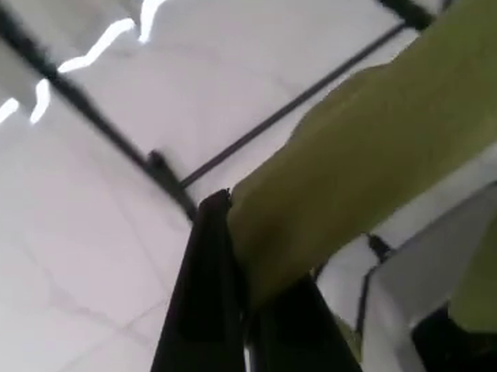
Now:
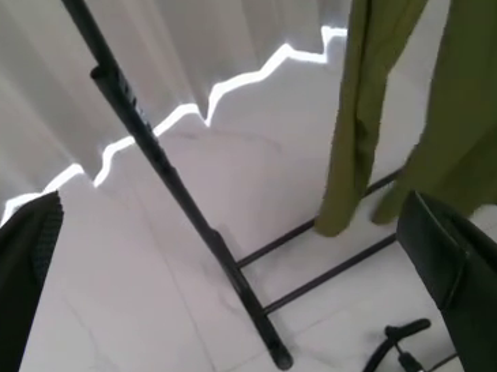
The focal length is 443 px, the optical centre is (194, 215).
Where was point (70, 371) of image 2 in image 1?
[29, 309]
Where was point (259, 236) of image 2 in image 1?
[204, 151]
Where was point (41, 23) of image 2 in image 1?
out of view
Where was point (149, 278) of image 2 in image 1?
[97, 209]
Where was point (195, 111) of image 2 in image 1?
[132, 26]
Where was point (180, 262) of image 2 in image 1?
[126, 189]
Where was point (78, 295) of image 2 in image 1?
[28, 234]
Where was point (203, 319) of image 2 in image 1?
[153, 243]
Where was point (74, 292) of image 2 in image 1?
[24, 232]
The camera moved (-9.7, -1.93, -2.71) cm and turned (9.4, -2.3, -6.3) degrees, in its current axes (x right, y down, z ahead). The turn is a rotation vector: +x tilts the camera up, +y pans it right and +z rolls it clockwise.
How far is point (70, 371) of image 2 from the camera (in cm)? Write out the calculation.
In image 1: (29, 309)
Lens distortion: small
With the camera's turn undone = (29, 309) rotated by (-9.4, 2.3, 6.3) degrees = (28, 367)
Disparity in x = 28 − 70 = -42 px
Pixels from centre = 28 − 194 = -166 px
Depth = (focal length × move right − pixels from centre × move ahead) / disparity = (443 × (-9.7) − (-166) × (-2.71)) / (-42) = (-4297.1 − 449.86) / (-42) = -4746.96 / (-42) = 113.0 cm
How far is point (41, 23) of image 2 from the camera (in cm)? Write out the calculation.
In image 1: out of view, so can't triangulate
Estimated depth ≈ 111.5 cm
